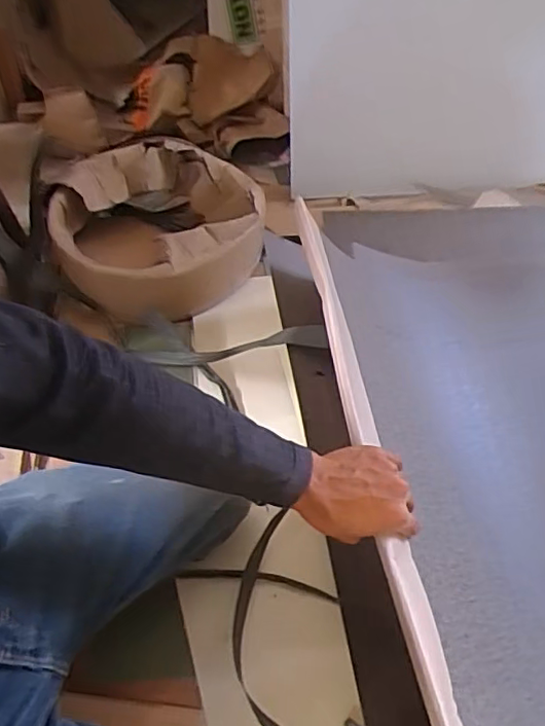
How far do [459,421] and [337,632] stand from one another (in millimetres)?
316

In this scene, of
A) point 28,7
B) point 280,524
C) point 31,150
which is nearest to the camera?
point 280,524

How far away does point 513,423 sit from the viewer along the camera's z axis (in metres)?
0.856

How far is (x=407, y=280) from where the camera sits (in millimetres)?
961

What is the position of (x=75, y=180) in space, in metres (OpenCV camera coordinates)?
(-0.327, -0.303, 1.025)

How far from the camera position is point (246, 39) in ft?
4.355

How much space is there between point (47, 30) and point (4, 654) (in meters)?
1.381

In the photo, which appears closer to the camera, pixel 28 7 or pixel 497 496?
pixel 497 496

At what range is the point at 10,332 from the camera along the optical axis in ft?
1.320

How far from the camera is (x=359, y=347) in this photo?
831 mm

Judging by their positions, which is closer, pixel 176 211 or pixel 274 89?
pixel 176 211

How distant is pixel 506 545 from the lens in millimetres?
749

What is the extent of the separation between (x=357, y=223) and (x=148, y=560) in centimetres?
69.0

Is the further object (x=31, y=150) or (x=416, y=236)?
(x=31, y=150)

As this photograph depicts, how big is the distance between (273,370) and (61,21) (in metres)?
1.036

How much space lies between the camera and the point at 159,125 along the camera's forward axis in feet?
4.028

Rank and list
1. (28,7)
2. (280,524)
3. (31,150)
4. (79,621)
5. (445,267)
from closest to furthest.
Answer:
(79,621), (280,524), (445,267), (31,150), (28,7)

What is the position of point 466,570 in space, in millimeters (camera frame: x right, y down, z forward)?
(217, 232, 688)

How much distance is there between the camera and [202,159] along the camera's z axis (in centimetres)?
106.7

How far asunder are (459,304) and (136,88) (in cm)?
79.8

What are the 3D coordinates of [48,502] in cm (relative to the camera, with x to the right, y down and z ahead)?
(-21.3, 13.3, 58.5)

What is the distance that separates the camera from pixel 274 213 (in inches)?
47.22

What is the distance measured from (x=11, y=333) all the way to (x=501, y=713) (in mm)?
571
